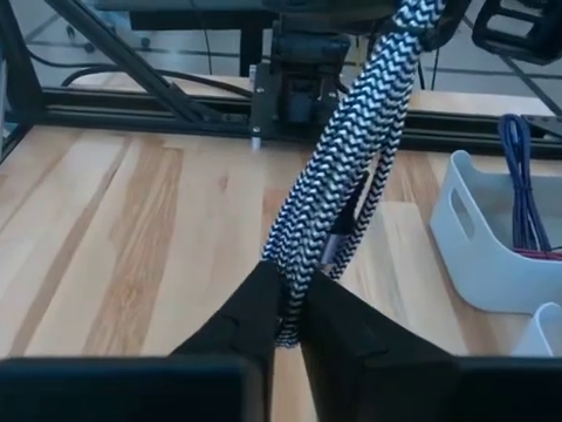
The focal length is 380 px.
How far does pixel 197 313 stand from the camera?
318 mm

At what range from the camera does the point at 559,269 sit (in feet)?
0.94

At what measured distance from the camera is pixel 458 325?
0.34 meters

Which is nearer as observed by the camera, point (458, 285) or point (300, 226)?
point (300, 226)

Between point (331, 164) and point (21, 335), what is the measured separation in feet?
1.04

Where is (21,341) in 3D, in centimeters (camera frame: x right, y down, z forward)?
(-20.7, 10.4, 28.3)

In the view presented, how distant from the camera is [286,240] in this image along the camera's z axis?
96 millimetres

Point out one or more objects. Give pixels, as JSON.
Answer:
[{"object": "bundled strands", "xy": [287, 272]}, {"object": "cable", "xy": [344, 140]}]

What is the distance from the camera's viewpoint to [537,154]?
51.9 centimetres

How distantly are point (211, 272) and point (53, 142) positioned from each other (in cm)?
30.1

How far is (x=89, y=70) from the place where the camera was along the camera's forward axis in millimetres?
582

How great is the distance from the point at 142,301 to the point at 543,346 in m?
0.29

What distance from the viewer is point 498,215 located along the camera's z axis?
427 mm

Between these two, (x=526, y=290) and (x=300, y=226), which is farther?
(x=526, y=290)

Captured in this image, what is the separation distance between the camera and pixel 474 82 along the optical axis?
266.7 centimetres

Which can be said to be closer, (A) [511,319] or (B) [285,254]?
(B) [285,254]

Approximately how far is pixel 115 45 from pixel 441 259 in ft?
1.40

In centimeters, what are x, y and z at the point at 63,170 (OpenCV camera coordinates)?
(-26.1, -4.9, 43.4)
